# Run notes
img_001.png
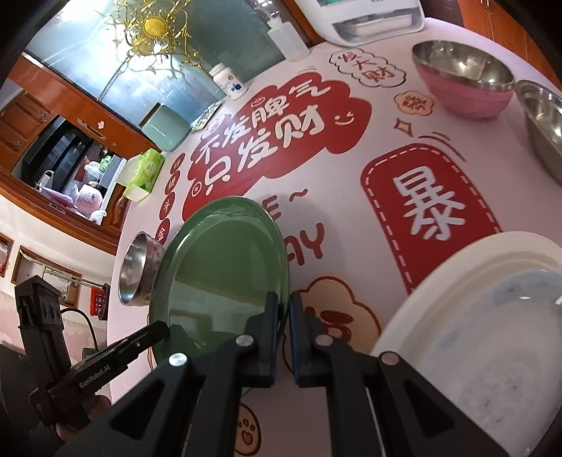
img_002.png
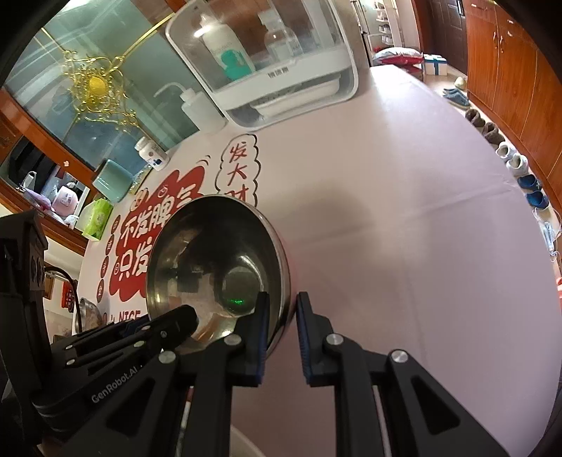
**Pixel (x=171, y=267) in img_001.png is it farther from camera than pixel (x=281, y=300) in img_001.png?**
Yes.

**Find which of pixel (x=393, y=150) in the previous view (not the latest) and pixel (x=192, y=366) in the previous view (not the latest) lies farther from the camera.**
Pixel (x=393, y=150) in the previous view (not the latest).

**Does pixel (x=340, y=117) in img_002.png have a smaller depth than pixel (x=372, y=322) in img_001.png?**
No.

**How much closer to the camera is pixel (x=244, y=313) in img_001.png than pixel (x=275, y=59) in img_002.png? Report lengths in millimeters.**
93 millimetres.

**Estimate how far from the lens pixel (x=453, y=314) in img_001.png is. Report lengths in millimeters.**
96 millimetres.

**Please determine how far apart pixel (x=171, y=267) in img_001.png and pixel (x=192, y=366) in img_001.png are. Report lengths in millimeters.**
171 millimetres.

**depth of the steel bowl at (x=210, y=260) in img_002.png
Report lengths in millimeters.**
173 millimetres.

